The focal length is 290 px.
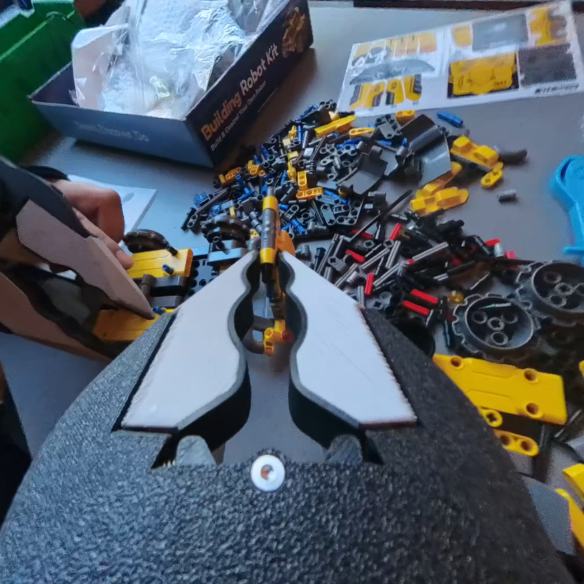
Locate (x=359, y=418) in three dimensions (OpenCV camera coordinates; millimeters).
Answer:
(14, 28, 67)

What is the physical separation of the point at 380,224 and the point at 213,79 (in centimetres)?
26.5

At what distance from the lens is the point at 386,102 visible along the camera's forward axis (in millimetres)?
285

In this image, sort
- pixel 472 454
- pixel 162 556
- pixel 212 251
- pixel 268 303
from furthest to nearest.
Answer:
pixel 212 251 → pixel 268 303 → pixel 472 454 → pixel 162 556

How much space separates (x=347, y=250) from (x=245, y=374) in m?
0.164

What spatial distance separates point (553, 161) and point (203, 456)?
28.1cm

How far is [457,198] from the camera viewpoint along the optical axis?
21.6 cm

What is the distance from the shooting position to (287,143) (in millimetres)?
286

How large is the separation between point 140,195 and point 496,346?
350mm

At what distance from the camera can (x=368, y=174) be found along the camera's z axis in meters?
0.247

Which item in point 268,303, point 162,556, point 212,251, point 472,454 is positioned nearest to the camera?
point 162,556

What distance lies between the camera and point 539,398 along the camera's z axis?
154 millimetres

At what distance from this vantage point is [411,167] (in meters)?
0.229

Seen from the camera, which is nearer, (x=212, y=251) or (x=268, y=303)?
(x=268, y=303)

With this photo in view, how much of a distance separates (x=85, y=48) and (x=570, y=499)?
22.51 inches

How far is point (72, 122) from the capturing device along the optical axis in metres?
0.360

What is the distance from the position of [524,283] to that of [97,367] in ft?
1.014

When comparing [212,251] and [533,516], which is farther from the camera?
[212,251]

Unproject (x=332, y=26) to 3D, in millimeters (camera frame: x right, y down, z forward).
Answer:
(50, -340, 372)

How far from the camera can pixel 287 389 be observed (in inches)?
7.57

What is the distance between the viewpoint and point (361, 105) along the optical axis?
293 millimetres

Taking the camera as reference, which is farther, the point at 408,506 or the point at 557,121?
the point at 557,121

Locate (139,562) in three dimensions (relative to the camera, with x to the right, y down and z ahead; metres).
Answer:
(-0.022, 0.038, 0.041)
